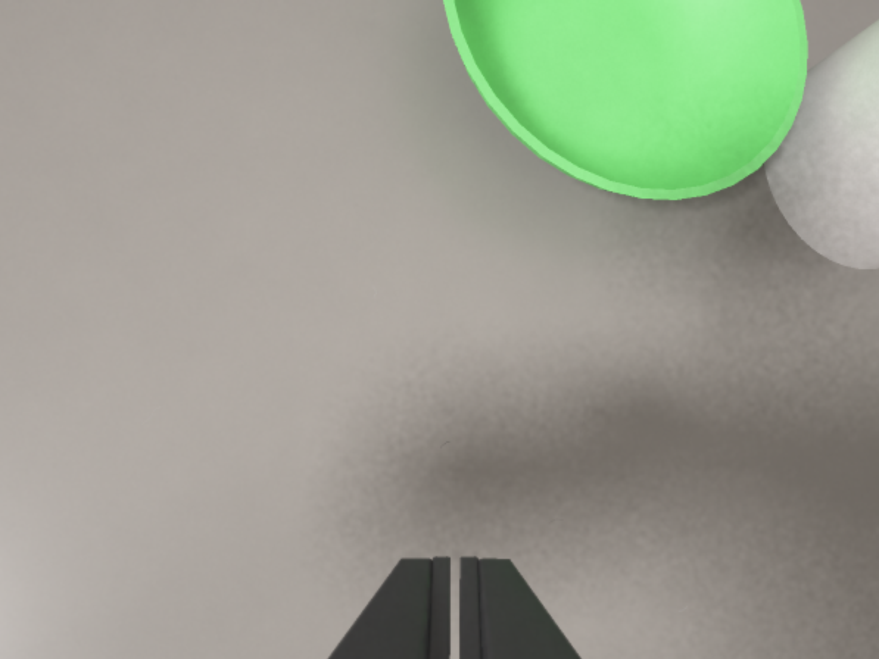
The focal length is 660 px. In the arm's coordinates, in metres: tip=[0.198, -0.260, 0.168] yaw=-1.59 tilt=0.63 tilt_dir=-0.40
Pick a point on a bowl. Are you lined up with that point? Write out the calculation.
Bowl: pixel (639, 86)
Where the gripper would land if lowered vertically: (356, 510)
Offset right in the picture ~ 0.089 m
Offset up in the picture ~ 0.137 m
Picture right, in the arm's axes = (cos(yaw), sin(yaw)) = (cos(-1.59), sin(-1.59)) = (-0.019, -1.000)
Picture up, in the arm's axes = (-sin(yaw), cos(yaw)) = (1.000, -0.019)
Move = offset right * picture right + offset up * picture up = 0.089 * (-0.019, -1.000) + 0.137 * (1.000, -0.019) = (0.135, -0.092) m
Target = tip + move = (0.198, -0.260) + (0.135, -0.092) = (0.333, -0.352) m
Distance to move = sqrt(0.135**2 + (-0.092)**2) = 0.163 m
Lined up (within 0.02 m)? 0.163 >= 0.02, so no
